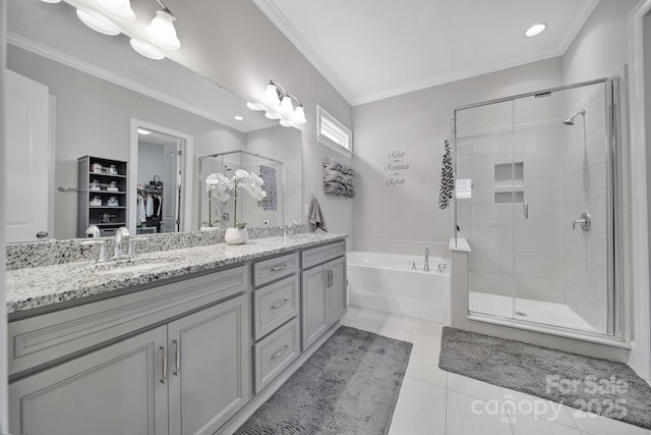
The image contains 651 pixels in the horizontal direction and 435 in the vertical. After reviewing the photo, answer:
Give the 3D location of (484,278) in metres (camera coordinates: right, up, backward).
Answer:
(1.90, -0.73, -2.86)

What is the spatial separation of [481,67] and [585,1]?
924 mm

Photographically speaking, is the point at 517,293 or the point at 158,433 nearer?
the point at 158,433

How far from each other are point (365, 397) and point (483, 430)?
591 millimetres

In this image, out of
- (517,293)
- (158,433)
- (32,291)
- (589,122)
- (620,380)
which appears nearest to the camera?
(32,291)

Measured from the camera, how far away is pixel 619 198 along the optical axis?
5.75 feet

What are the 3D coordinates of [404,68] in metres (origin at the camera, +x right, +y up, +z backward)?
(0.96, 1.80, -2.91)

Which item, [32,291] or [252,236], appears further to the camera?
[252,236]

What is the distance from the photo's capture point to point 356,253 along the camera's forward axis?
3.48 m

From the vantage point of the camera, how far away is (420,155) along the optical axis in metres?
3.24

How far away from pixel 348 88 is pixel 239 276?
122 inches

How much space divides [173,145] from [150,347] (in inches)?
43.1

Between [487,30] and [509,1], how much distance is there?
310mm

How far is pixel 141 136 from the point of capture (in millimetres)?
1267

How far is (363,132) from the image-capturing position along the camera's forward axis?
3611 mm

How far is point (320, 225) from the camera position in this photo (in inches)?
105

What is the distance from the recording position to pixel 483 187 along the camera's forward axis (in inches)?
113

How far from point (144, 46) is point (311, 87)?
1.72 m

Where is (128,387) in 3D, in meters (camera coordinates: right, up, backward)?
(-0.65, -0.56, -0.79)

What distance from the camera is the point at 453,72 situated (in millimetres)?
3000

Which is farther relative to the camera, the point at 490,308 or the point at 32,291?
the point at 490,308

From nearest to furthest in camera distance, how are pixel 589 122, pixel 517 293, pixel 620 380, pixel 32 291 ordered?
1. pixel 32 291
2. pixel 620 380
3. pixel 589 122
4. pixel 517 293

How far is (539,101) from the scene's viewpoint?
2.56m
